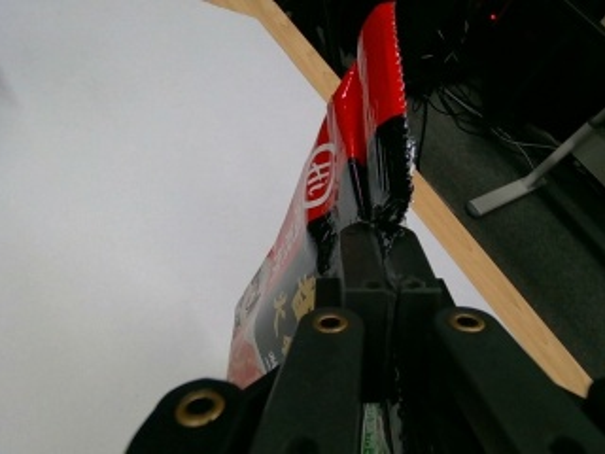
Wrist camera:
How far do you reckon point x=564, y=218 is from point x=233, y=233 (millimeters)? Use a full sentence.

The Euclidean distance from point x=564, y=218 to point x=233, y=233 measures 1752 millimetres.

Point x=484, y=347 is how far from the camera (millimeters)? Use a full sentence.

From where the picture was taken, point x=484, y=347 is about 62 millimetres away.

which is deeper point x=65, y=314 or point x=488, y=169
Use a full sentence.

Between point x=65, y=314 and point x=488, y=169, the one lying at greater depth is point x=488, y=169.

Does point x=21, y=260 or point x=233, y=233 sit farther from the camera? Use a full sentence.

Comparing point x=233, y=233 and point x=21, y=260, the more distant object is point x=233, y=233.

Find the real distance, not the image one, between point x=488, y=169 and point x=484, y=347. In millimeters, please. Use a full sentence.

Taking depth into account, point x=488, y=169 and point x=484, y=347 are 1850 millimetres apart.

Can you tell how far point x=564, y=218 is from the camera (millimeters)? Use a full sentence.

The distance between the lens and point x=564, y=218 is 1687 millimetres.

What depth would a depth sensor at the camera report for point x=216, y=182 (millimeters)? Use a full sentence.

In camera coordinates, point x=216, y=182 has a depth of 444 millimetres.

